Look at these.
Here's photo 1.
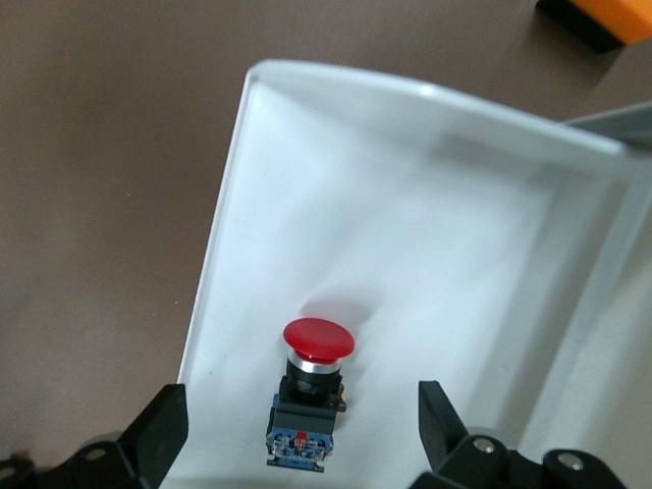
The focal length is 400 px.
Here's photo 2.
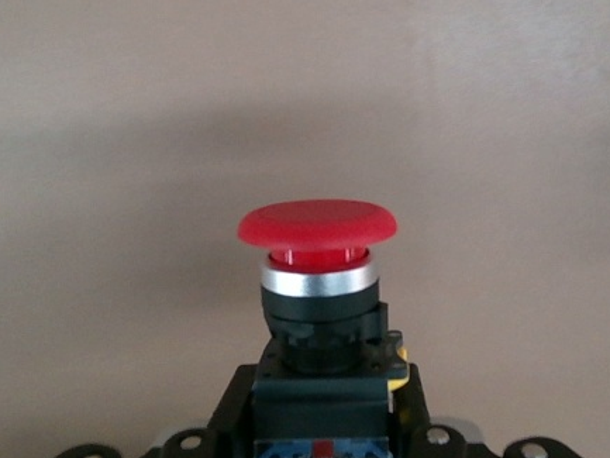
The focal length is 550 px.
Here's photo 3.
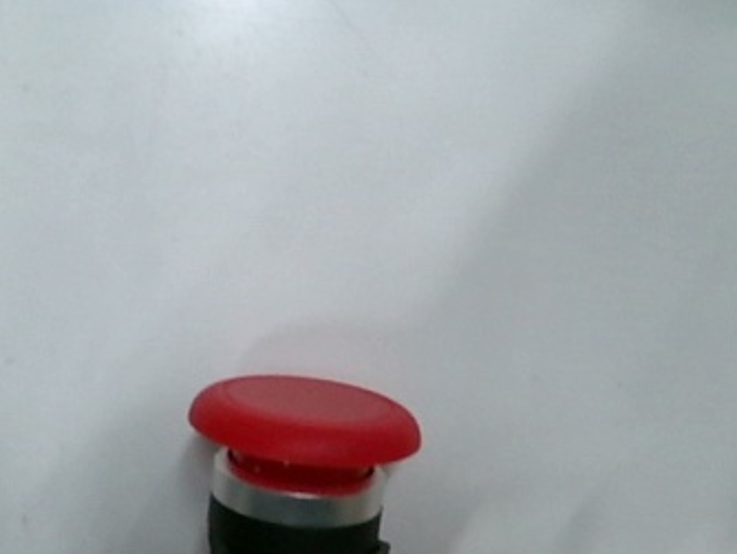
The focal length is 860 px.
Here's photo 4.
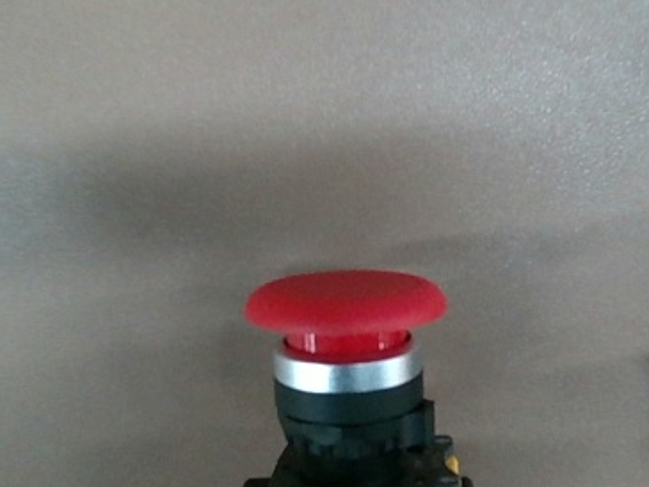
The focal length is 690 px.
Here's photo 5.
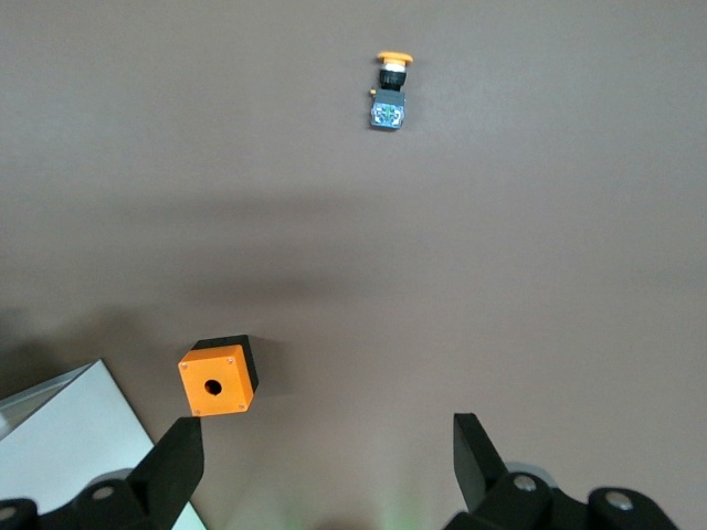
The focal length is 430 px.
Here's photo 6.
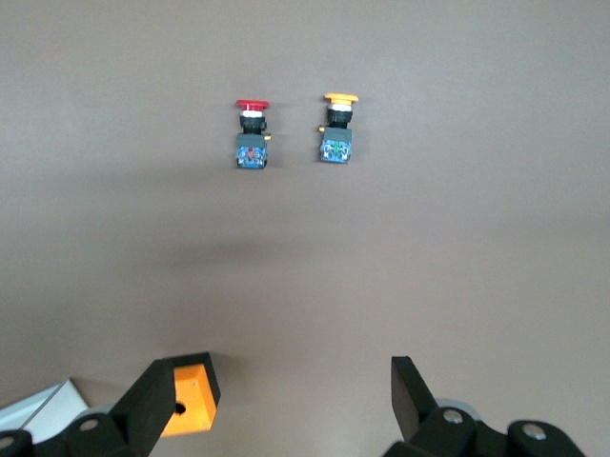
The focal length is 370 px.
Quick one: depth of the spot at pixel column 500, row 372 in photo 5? 57.9 cm
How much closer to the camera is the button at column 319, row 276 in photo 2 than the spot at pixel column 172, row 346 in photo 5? 45.5 cm
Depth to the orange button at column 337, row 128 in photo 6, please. 42.4 cm
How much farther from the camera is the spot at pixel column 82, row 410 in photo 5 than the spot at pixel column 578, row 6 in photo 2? 22.7 cm
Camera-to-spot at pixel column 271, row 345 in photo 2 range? 14.9 cm
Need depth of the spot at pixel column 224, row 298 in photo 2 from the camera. 36.6 cm
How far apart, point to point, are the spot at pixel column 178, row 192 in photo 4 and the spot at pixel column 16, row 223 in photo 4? 4.1 cm
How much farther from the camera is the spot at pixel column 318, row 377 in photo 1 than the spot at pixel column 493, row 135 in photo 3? 4.1 cm
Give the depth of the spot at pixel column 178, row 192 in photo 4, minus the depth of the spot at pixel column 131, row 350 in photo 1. -21.6 cm
